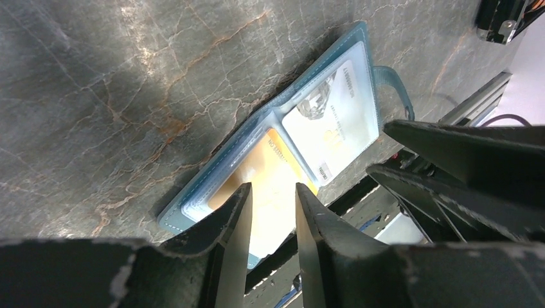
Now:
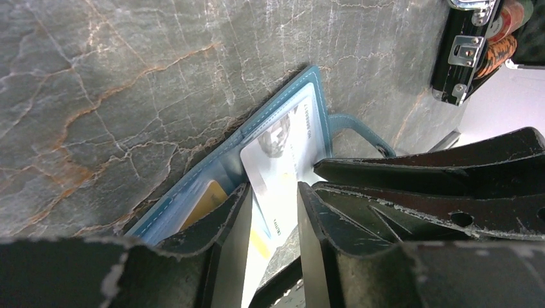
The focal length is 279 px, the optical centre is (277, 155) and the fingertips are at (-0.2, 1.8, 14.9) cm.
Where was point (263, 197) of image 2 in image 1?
[306, 150]
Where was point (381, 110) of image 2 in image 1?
[418, 56]
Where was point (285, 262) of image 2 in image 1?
[328, 200]
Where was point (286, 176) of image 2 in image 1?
[330, 132]
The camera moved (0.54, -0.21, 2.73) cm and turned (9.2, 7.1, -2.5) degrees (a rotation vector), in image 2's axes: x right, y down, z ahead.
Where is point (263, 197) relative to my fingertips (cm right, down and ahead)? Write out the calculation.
Same point in image 1: (306, 150)
Lens distortion: small
Without the rotation = (306, 150) rotated by (-9.2, -7.1, 2.5) degrees = (271, 196)
Parallax in x = 271 - 263 = 8 px, too small to triangulate
Depth by eye ≈ 15.5 cm
Right of the camera = (x - centre x) * depth / focal length = (263 - 277) * 15.5 / 279 = -0.8 cm
Down from the camera = (y - centre y) * depth / focal length = (197 - 155) * 15.5 / 279 = 2.3 cm
From the fingertips = (right, down, depth) - fingertips = (-0.8, 2.3, 15.5) - (-0.2, 1.8, 14.9) = (-0.6, 0.5, 0.6) cm
Would closing now pinch that exact spot? yes
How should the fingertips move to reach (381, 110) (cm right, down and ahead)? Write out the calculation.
Same point in image 1: (418, 56)
Lens distortion: small
Without the rotation = (418, 56) rotated by (-9.2, -7.1, 2.5) degrees = (375, 113)
Parallax in x = 375 - 381 = -6 px, too small to triangulate
Depth by eye ≈ 24.7 cm
Right of the camera = (x - centre x) * depth / focal length = (381 - 277) * 24.7 / 279 = 9.2 cm
Down from the camera = (y - centre y) * depth / focal length = (110 - 155) * 24.7 / 279 = -4.0 cm
From the fingertips = (right, down, depth) - fingertips = (9.2, -4.0, 24.7) - (-0.2, 1.8, 14.9) = (9.4, -5.8, 9.8) cm
Would closing now pinch that exact spot? no
